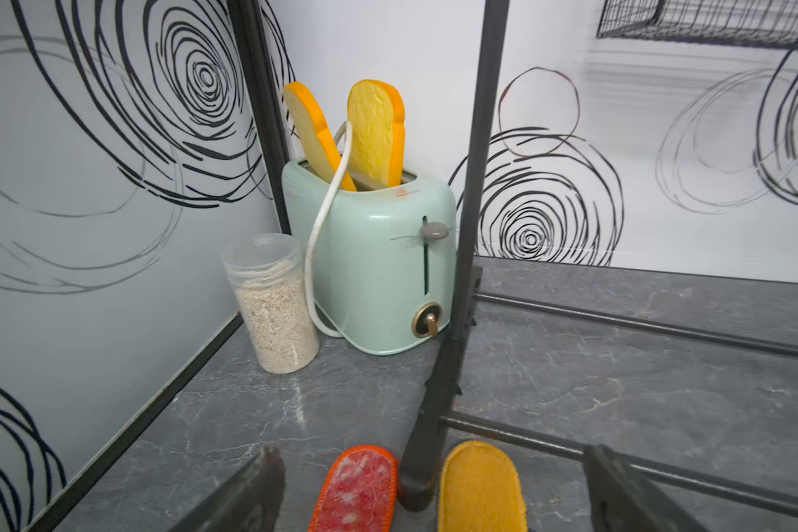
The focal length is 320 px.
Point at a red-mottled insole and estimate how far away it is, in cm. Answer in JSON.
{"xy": [355, 505], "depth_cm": 23.2}
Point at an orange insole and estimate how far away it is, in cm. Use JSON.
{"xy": [481, 505], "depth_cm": 23.2}
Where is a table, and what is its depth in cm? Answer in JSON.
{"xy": [216, 416], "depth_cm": 29.2}
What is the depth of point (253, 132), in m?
0.492
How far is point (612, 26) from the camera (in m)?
0.409
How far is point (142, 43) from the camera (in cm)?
32.4
